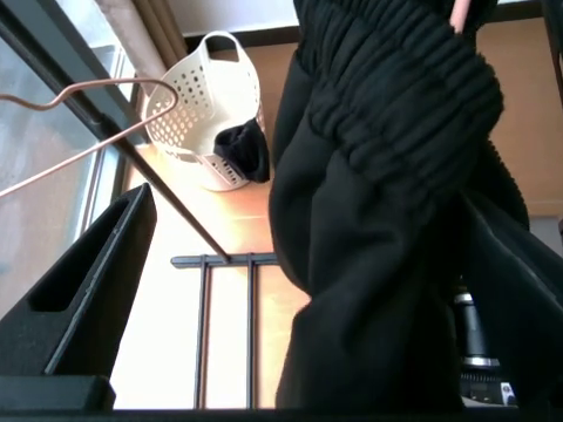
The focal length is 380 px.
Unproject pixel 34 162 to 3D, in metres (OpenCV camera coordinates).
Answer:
(-0.761, -0.150, 1.153)

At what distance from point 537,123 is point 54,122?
165.3 cm

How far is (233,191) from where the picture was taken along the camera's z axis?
141.5cm

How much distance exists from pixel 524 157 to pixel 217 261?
110.2 cm

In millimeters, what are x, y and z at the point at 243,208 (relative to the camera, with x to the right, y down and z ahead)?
(-138, -11, 1383)

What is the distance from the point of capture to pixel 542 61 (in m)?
1.44

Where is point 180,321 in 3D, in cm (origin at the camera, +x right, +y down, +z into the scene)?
(-33.4, 36.5, 125.0)

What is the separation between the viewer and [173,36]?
143.0cm

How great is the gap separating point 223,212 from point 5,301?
2.298 ft

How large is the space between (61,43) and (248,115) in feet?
2.00

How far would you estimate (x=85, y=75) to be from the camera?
114.1 centimetres

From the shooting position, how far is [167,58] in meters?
1.42

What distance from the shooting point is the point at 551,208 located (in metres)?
1.20

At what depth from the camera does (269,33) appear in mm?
1589

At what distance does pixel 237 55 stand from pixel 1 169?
81.1 cm

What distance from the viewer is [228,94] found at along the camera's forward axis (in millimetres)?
1388

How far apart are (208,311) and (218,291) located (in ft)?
0.24

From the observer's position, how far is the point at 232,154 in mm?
1103
